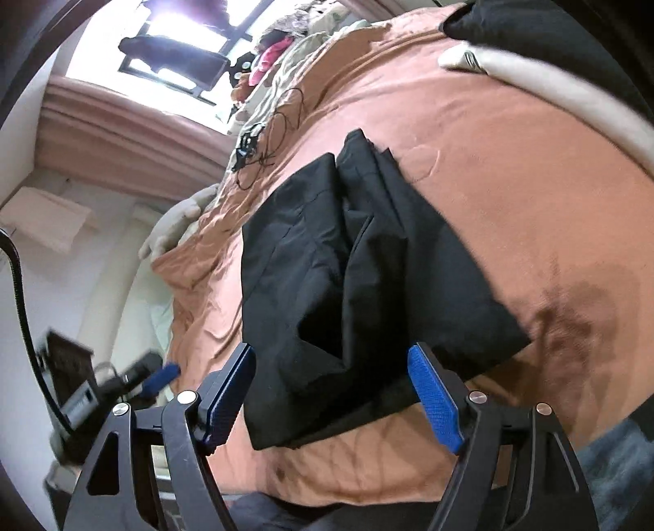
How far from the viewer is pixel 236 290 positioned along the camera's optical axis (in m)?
0.605

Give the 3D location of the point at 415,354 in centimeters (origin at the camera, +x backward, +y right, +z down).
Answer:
(-10.2, 3.6, 3.1)

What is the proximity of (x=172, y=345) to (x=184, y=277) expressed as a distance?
13.18 inches

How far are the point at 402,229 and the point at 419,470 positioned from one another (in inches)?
7.44

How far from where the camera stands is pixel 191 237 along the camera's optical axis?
110.8 cm

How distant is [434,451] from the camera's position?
0.452ft

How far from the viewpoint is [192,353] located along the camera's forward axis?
2.821ft

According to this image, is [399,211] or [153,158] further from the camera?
[153,158]

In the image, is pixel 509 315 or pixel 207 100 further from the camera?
pixel 207 100

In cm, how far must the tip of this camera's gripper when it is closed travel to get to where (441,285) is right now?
9.2

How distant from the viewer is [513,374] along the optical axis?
0.119 meters

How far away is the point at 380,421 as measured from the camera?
0.181m

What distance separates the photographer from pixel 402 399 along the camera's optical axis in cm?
17.1

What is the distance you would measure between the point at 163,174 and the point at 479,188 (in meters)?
1.974

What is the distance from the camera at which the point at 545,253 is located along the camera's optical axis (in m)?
0.122

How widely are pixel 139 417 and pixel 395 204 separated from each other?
230 mm

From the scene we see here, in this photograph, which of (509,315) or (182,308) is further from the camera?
(182,308)

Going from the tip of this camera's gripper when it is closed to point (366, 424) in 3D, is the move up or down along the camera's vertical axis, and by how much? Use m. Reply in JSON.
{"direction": "down", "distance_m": 0.084}

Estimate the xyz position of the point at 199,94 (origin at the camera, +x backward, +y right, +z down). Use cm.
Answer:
(-172.8, -129.3, -184.4)

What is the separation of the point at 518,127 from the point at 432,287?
0.174 m

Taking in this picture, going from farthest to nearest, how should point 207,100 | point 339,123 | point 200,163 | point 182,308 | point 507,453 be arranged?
point 207,100 → point 200,163 → point 182,308 → point 339,123 → point 507,453

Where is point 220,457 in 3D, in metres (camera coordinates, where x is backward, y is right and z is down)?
(-0.397, -0.230, 0.366)

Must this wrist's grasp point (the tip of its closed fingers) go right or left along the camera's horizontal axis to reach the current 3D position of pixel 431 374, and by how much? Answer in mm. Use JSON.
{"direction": "right", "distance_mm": 36}

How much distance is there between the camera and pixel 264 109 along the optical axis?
40.35 inches

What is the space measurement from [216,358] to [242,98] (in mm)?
1845

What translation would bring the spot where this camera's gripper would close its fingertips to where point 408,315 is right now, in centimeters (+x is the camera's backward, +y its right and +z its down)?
(-4.7, 5.5, -1.2)

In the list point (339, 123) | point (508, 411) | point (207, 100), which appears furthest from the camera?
point (207, 100)
